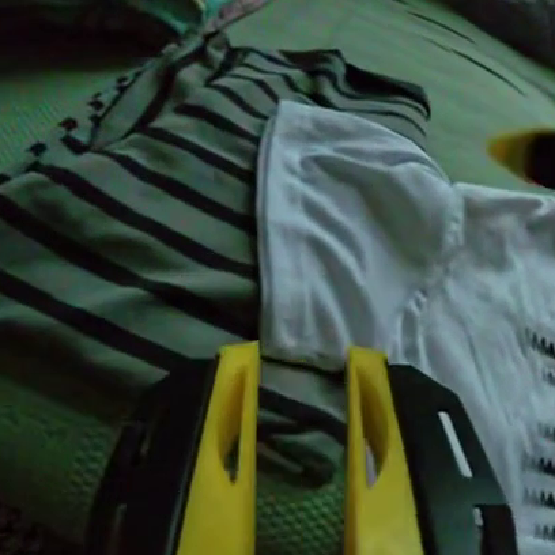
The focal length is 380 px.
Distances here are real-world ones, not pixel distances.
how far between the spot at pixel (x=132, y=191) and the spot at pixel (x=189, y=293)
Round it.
It comes to 3 in.
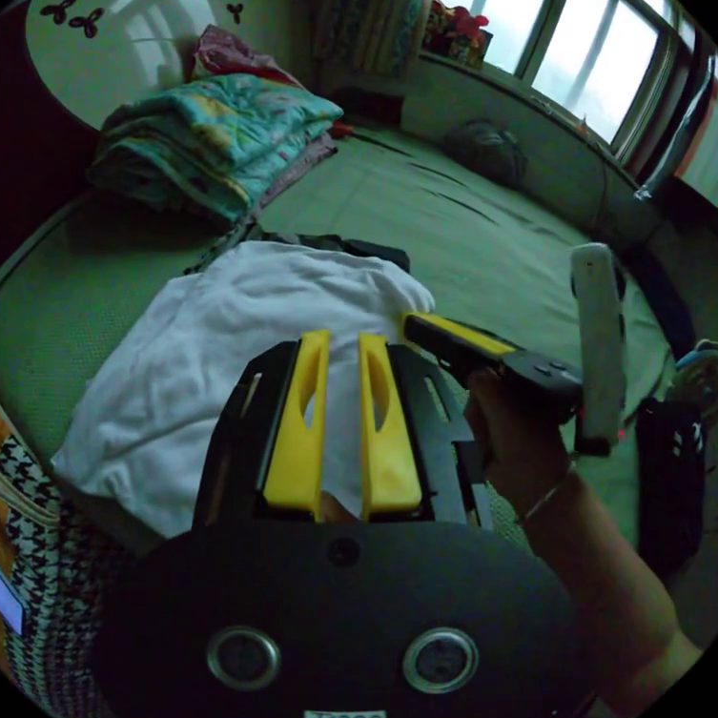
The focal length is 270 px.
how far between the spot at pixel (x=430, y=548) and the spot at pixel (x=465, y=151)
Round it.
It comes to 50 in.
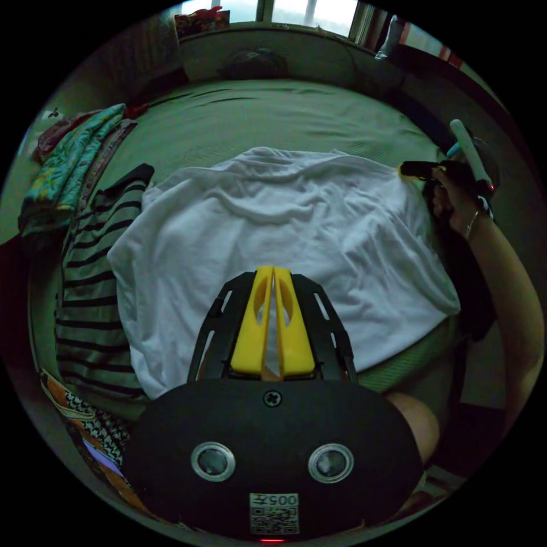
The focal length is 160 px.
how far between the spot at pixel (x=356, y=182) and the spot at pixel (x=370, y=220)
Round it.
It comes to 3 in.
